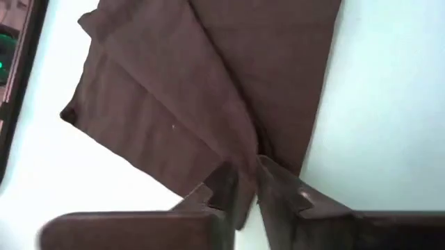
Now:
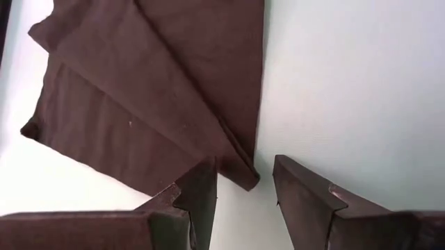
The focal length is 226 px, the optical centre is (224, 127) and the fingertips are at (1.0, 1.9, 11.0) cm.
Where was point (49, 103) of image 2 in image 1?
[89, 90]
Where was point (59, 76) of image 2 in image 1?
[101, 65]
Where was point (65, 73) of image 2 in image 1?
[108, 63]
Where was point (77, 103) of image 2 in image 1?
[118, 95]
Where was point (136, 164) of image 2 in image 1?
[176, 167]
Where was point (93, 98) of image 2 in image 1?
[136, 94]
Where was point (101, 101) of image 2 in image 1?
[143, 98]
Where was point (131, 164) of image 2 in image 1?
[170, 166]
